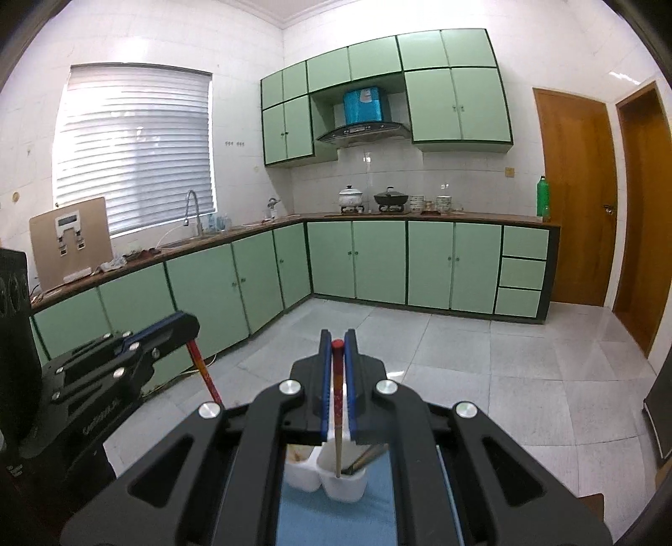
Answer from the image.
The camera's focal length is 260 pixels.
<question>Verify: the grey tiled floor at (483, 378) has smaller depth from the camera than pixel (420, 149). Answer yes or no.</question>
<answer>Yes</answer>
<question>Please determine how far apart pixel (205, 88) and the grey tiled floor at (483, 378) are. Use a full sentence.</question>
<answer>The straight-line distance between pixel (205, 88) and the grey tiled floor at (483, 378) is 3.07 meters.</answer>
<question>between pixel (532, 385) and pixel (346, 156) which is further from camera
Use a full sentence.</question>
<answer>Of the two, pixel (532, 385) and pixel (346, 156), the farther is pixel (346, 156).</answer>
<question>Tell me the distance between the camera and pixel (423, 155). Use a full sentence.</question>
<answer>The depth of pixel (423, 155) is 2.10 meters.</answer>
<question>Quick one: depth of pixel (367, 331)? Use a full sentence.</question>
<answer>From where the picture was taken, pixel (367, 331) is about 1.82 meters away.</answer>
<question>quick q: pixel (416, 107) under 4 meters from the cam? Answer yes or no.</question>
<answer>Yes</answer>
